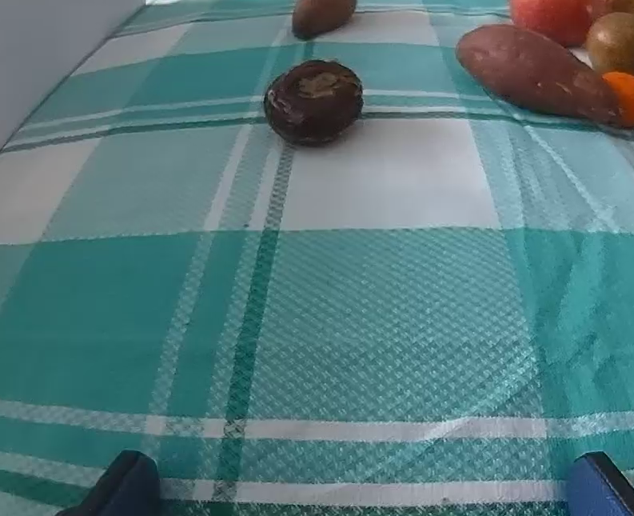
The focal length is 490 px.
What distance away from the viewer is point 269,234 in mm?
169

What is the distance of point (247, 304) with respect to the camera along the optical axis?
147mm

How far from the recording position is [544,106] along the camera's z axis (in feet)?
0.703

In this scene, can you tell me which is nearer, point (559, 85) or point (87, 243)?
point (87, 243)

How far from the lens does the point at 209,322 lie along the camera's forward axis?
0.473 feet

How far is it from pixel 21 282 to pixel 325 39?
232mm

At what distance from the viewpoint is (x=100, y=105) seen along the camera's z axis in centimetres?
26.5

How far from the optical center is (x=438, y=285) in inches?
5.79

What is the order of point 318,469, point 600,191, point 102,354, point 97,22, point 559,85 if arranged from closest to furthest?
1. point 318,469
2. point 102,354
3. point 600,191
4. point 559,85
5. point 97,22

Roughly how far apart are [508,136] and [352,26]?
170mm

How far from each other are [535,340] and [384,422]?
0.050 m

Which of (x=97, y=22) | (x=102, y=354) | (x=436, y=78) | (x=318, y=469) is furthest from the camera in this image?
(x=97, y=22)

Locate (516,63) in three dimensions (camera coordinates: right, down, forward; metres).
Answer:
(0.093, -0.096, 0.212)

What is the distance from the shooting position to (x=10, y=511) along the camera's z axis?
10.3 centimetres

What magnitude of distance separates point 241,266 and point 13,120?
0.214 m

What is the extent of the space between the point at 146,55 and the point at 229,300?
248mm

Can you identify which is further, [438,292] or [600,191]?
[600,191]

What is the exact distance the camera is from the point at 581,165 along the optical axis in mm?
190

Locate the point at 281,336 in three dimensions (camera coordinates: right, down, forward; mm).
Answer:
(-10, 22, 138)

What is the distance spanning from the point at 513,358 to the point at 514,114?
5.63 inches

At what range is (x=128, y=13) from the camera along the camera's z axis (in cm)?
40.3

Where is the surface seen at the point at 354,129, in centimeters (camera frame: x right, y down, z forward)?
(1.6, -5.8, 21.6)

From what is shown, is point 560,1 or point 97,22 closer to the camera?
point 560,1
